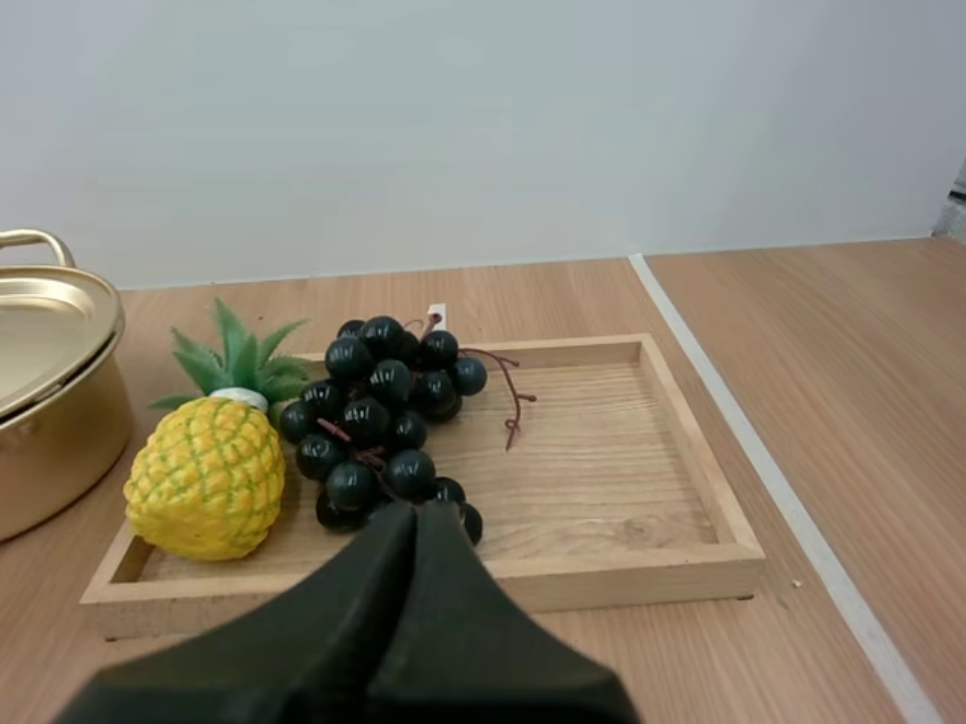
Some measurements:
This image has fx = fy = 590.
> Edge to edge, how wide is the grape? I need it in mm.
Roughly 21 mm.
> how far is it the pineapple located at column 206, row 472 to the grape located at column 381, row 415
I need it in mm.
About 71 mm.
